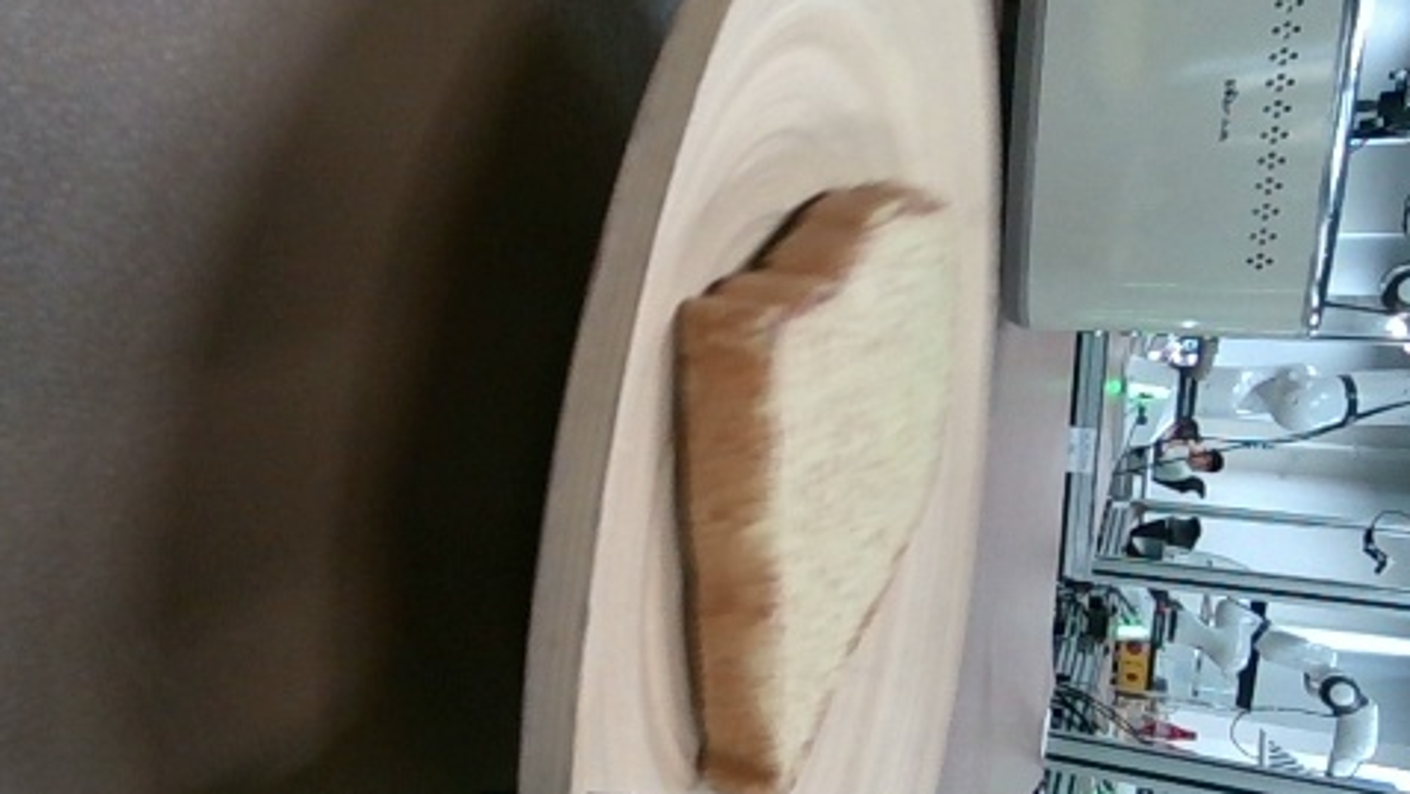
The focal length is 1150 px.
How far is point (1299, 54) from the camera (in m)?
0.59
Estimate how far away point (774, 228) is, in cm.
23.9
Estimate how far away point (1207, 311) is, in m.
0.64
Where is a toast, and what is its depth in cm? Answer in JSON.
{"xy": [821, 491], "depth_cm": 22.8}
